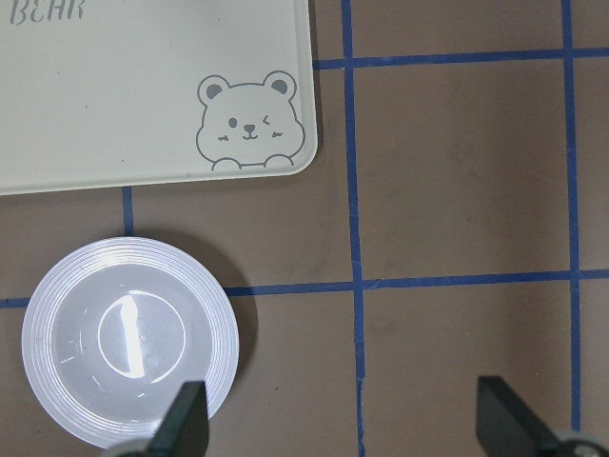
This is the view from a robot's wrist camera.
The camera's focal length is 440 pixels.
Is the separation between the plate seen at (129, 319) and the tool tip below 790 millimetres? Return a boolean.
True
